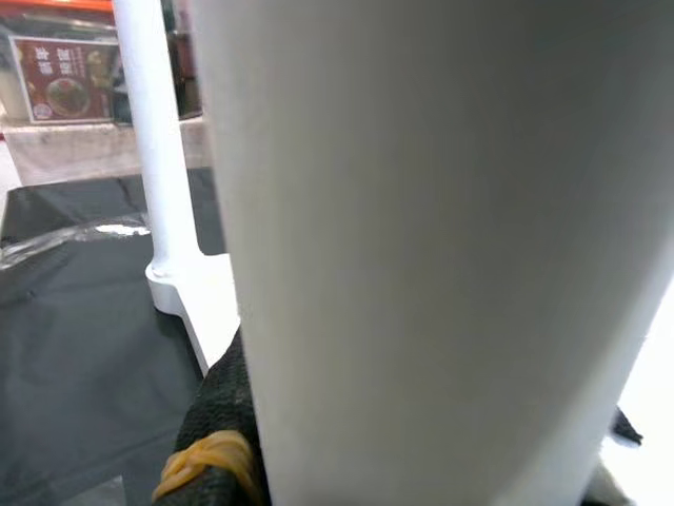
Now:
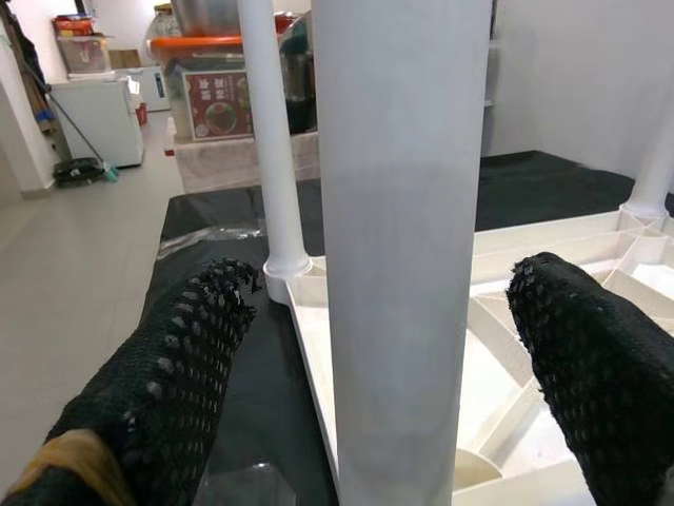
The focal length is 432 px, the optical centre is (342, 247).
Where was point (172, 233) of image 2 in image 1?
[20, 234]
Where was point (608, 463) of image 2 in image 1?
on the gripper
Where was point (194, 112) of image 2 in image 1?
[30, 88]
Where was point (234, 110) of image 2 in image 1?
[85, 89]
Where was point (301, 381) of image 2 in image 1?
hidden
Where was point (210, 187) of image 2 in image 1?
[58, 180]
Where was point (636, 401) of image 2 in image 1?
on the gripper
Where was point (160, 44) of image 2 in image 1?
out of view
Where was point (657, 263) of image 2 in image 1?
hidden
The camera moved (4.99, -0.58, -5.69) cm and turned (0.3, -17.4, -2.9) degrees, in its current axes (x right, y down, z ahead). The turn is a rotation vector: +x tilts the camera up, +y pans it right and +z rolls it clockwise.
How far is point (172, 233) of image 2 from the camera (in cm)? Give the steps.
Match in image 1: (20, 234)
Lens distortion: small
Corrected for the turn = (20, 234) rotated by (-0.3, 17.4, 2.9) degrees = (192, 227)
Disparity in x = 192 - 172 = 20 px
Pixels from centre = 192 - 342 = -150 px
Depth = (focal length × move right - pixels from centre × move ahead) / disparity = (432 × 4.99 - (-150) × (-5.69)) / 20 = (2155.68 - 853.5) / 20 = 1302.18 / 20 = 65.1 cm
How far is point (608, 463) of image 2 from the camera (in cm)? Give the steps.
Match in image 1: it moves with the camera, so can't triangulate
Depth by eye ≈ 6.8 cm
